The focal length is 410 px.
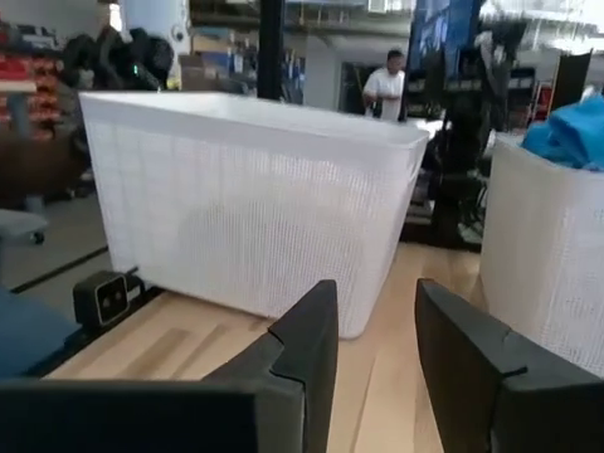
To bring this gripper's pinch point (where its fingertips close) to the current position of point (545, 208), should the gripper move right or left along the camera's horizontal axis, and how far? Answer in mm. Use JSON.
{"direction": "right", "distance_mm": 176}

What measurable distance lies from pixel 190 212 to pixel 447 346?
404 millimetres

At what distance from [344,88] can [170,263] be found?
17.279ft

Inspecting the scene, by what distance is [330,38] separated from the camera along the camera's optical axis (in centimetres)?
529.9

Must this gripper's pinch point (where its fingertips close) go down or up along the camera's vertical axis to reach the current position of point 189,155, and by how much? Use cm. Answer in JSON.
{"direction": "up", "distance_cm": 9.1}

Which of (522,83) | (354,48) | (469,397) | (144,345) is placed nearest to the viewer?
(469,397)

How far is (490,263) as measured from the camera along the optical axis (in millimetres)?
517

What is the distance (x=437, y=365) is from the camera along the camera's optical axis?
0.083 metres

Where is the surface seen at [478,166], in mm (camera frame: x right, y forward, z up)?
(314, 700, 106)

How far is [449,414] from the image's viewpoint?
0.255ft

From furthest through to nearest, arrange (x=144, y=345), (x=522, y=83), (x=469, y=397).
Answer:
(x=522, y=83) > (x=144, y=345) > (x=469, y=397)

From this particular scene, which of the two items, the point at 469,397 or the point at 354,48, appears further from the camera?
the point at 354,48

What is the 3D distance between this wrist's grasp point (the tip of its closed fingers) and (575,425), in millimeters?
68

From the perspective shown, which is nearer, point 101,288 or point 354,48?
point 101,288

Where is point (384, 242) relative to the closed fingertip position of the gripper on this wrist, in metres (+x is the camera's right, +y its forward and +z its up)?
(0.065, 0.303, 0.003)

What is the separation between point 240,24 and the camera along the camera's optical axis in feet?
15.007

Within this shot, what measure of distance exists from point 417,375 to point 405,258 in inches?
11.94

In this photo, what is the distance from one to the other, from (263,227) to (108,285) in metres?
0.169

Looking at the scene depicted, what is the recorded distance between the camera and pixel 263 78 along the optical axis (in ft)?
2.459

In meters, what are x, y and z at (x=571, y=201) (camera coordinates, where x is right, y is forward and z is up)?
(0.205, 0.293, 0.019)

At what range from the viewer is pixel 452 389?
0.076 metres

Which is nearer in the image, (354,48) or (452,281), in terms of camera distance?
(452,281)

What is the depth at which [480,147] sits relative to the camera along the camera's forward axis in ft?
2.139

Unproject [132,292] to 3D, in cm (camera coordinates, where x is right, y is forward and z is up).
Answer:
(-19.0, 47.5, -7.5)

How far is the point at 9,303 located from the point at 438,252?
2.640 ft

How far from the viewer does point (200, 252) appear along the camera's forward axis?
18.44 inches

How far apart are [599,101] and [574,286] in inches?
10.97
